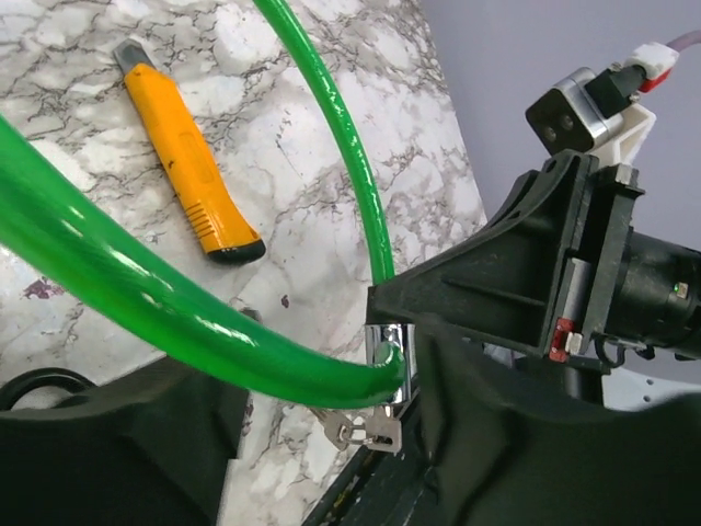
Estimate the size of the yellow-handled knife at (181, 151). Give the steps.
Actual span ≈ 14.1 cm
Edge pixels: (121, 44), (243, 262)
Span in pixels = sqrt((243 - 121)^2 + (262 - 44)^2) = 250 px
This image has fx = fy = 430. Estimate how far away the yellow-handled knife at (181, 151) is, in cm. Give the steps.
Distance = focal length * actual span / span in pixels = 430 * 14.1 / 250 = 24.3 cm
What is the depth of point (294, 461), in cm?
29.6
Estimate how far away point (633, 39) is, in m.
0.526
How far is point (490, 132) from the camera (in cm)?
65.0
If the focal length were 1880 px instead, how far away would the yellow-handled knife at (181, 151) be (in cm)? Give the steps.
Distance = focal length * actual span / span in pixels = 1880 * 14.1 / 250 = 106.0 cm
